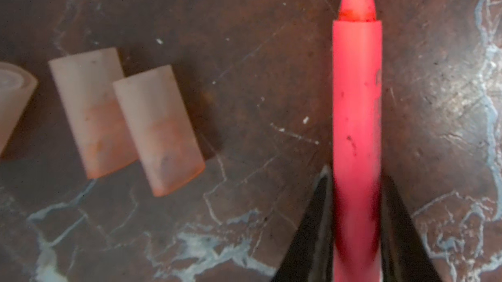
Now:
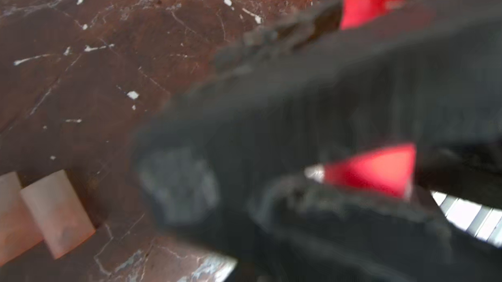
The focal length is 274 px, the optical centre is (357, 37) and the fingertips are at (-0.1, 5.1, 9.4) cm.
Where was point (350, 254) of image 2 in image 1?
out of view
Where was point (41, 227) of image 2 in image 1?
[137, 144]
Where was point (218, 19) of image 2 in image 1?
out of view
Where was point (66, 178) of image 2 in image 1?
[173, 80]
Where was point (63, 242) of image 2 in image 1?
[163, 176]
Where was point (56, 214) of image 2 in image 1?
[156, 132]
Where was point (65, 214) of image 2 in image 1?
[168, 135]
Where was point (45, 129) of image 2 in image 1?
out of view
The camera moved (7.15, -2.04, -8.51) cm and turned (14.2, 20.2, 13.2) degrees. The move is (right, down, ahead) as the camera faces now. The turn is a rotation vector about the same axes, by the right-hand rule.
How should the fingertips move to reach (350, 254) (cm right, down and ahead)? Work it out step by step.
Same point in image 1: out of view, so can't triangulate
Depth by eye ≈ 3.6 cm
Right of the camera = (x - centre x) · depth / focal length = (350 - 357) · 3.6 / 274 = -0.1 cm
Down from the camera = (y - centre y) · depth / focal length = (254 - 37) · 3.6 / 274 = 2.9 cm
From the fingertips = (right, down, depth) - fingertips = (-0.1, 2.9, 3.6) - (-0.1, 5.1, 9.4) = (0.0, -2.2, -5.8) cm
Would closing now pinch that exact spot? no
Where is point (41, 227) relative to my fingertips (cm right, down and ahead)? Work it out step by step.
Same point in image 1: (137, 144)
Lens distortion: small
Without the rotation = (137, 144) rotated by (-14.2, -20.2, -13.2) degrees = (-123, 440)
Parallax in y = 440 - 227 = 213 px
Pixels from centre = 440 - 37 = 403 px
Depth = (focal length · move down - pixels from centre · move ahead) / parallax = (274 · (-2.04) - 403 · (-8.51)) / 213 = (-558.96 - (-3429.53)) / 213 = 2870.57 / 213 = 13.5 cm
Right of the camera ≈ -15.6 cm
Down from the camera ≈ 8.8 cm
From the fingertips = (right, down, depth) - fingertips = (-15.6, 8.8, 13.5) - (-0.1, 5.1, 9.4) = (-15.5, 3.7, 4.1) cm
Would closing now pinch that exact spot? no
